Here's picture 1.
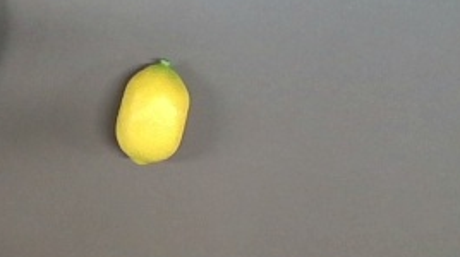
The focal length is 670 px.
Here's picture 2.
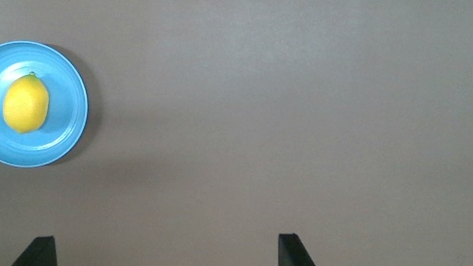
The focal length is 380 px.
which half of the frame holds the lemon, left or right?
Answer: left
